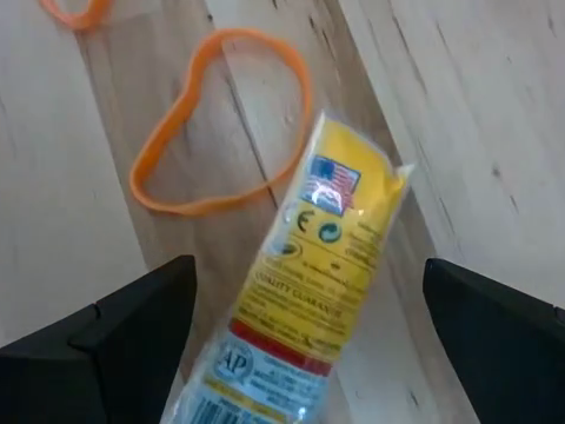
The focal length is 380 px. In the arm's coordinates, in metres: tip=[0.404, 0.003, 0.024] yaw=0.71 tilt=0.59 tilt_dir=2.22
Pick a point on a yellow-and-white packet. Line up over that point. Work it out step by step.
Yellow-and-white packet: pixel (303, 277)
Going straight down, the gripper lands at: (311, 281)
Error right in the image ≈ -0.004 m
Error up in the image ≈ 0.000 m
Image right, in the arm's axes = (cos(yaw), sin(yaw)) = (cos(0.71), sin(0.71)) = (0.758, 0.652)
Image up, in the arm's axes = (-sin(yaw), cos(yaw)) = (-0.652, 0.758)
Move = error right × image right + error up × image up = -0.004 × (0.758, 0.652) + 0.000 × (-0.652, 0.758) = (-0.003, -0.003) m
Goal = tip + move = (0.404, 0.003) + (-0.003, -0.003) = (0.401, 0.000) m
Length of the move = √((-0.003)² + (-0.003)²) = 0.004 m
Lined up to begin with (within 0.02 m)? 0.004 < 0.02, so yes
